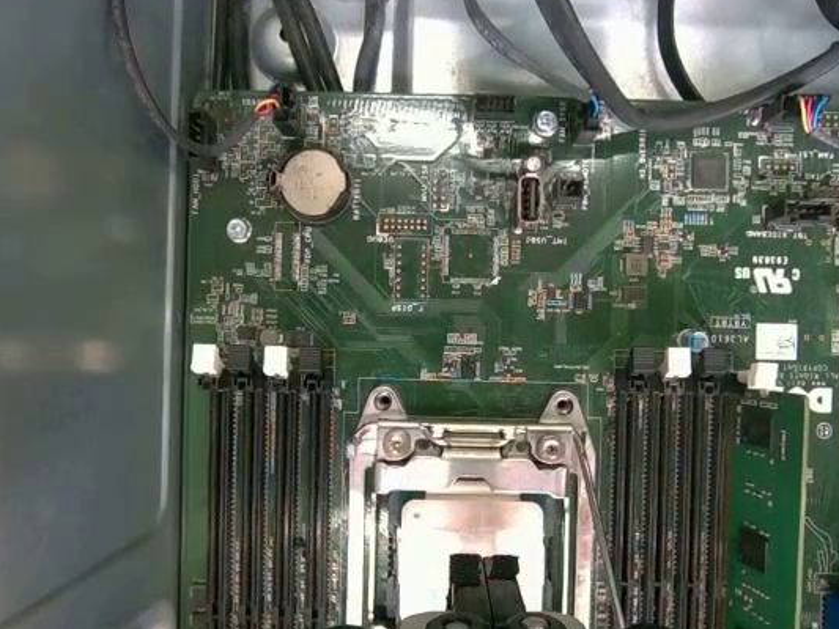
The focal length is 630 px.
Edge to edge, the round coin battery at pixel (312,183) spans 2 cm.
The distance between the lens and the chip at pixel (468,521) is 19 cm.
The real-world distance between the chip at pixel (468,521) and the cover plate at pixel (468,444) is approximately 2 cm.
